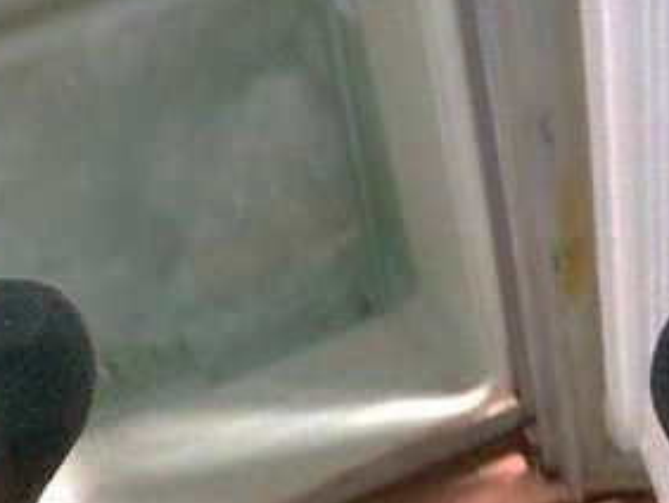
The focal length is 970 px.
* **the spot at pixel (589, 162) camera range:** 312 millimeters
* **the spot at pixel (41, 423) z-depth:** 90 millimeters
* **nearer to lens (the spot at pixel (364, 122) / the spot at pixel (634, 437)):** the spot at pixel (634, 437)
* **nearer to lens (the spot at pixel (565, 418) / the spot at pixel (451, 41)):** the spot at pixel (451, 41)
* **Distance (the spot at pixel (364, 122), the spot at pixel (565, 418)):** 170 millimeters
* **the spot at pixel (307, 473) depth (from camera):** 482 millimeters
